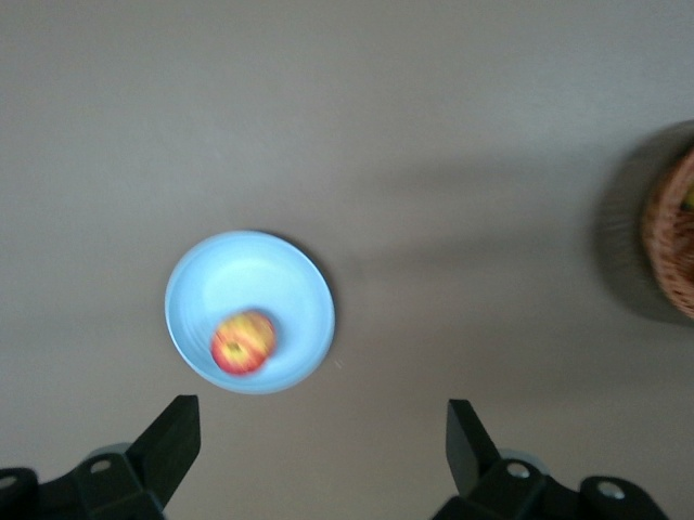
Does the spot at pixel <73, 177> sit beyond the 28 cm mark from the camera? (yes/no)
yes
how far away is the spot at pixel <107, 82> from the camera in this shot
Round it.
47 cm
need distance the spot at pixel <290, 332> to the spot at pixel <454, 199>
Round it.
26 cm
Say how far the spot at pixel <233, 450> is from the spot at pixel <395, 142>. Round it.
45 cm
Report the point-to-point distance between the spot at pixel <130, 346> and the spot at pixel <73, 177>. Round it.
22 cm
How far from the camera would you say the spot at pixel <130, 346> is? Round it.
53 cm
